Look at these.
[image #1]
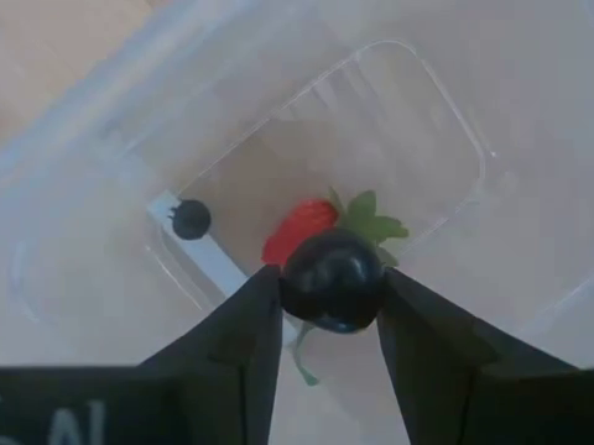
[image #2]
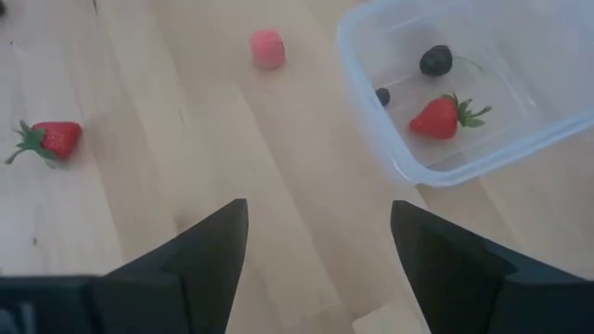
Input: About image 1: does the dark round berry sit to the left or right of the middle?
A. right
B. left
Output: B
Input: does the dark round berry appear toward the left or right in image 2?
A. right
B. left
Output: A
